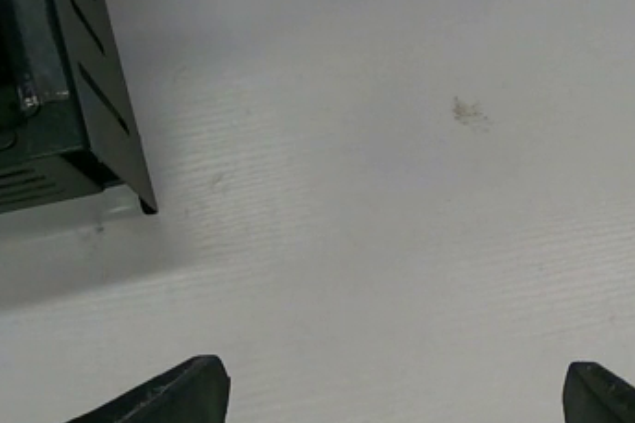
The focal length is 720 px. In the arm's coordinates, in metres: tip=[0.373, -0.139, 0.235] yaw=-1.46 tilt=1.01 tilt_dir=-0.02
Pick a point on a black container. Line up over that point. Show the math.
Black container: at (56, 141)
Where the gripper would land: (321, 374)
Error right in the picture: about -0.093 m
Error up in the picture: about 0.072 m
Picture right, in the arm's axes = (cos(yaw), sin(yaw)) = (cos(-1.46), sin(-1.46)) = (0.111, -0.994)
Picture up, in the arm's axes = (-sin(yaw), cos(yaw)) = (0.994, 0.111)
Move = error right * picture right + error up * picture up = -0.093 * (0.111, -0.994) + 0.072 * (0.994, 0.111) = (0.061, 0.100) m
New position = tip + move = (0.373, -0.139) + (0.061, 0.100) = (0.434, -0.039) m
Length of the move = sqrt(0.061^2 + 0.100^2) = 0.117 m
Lined up before moving (within 0.02 m)? 0.117 >= 0.02, so no
